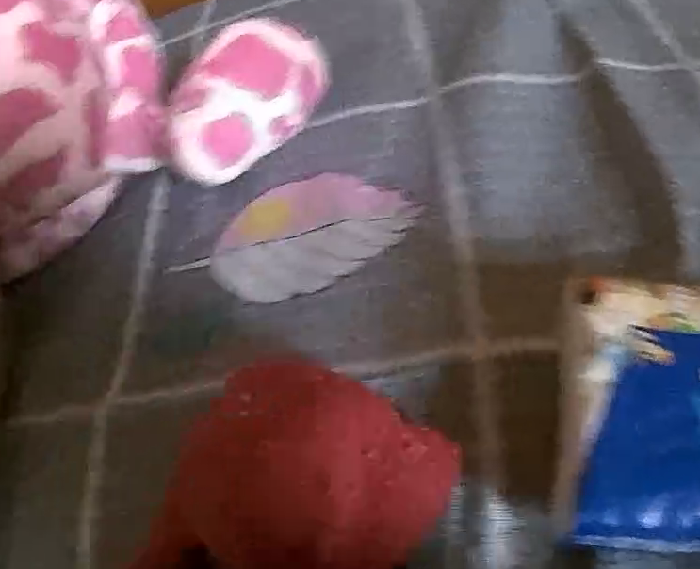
### ok so pixel (463, 485) and pixel (198, 234), which one is further away from the camera in this shot
Pixel (198, 234).

### What's the as-the-crow-flies distance from pixel (260, 532) to pixel (463, 485)?
About 4.8 cm.

### Tell me if pixel (260, 532) is farther away than pixel (105, 453).
No.

### what is distance between pixel (613, 514) and pixel (105, 453)
About 12.9 cm.

